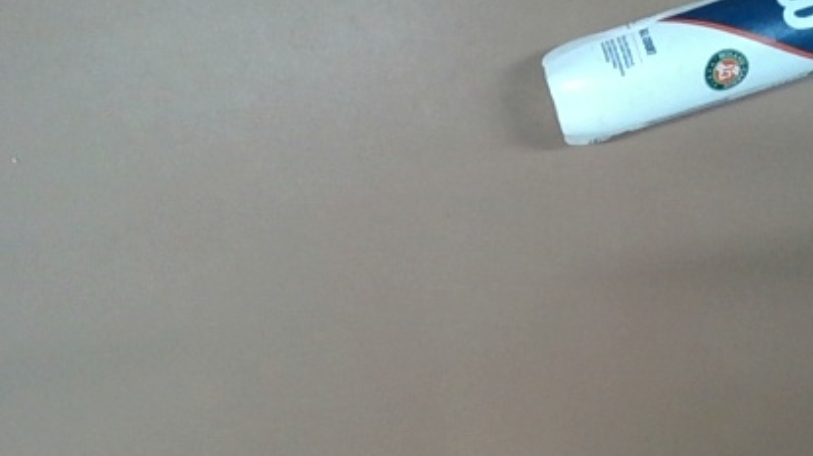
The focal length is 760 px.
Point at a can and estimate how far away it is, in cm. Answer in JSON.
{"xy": [790, 26], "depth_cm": 50.4}
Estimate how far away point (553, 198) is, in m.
0.614
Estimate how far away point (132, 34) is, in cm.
60.0
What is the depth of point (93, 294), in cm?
65.6
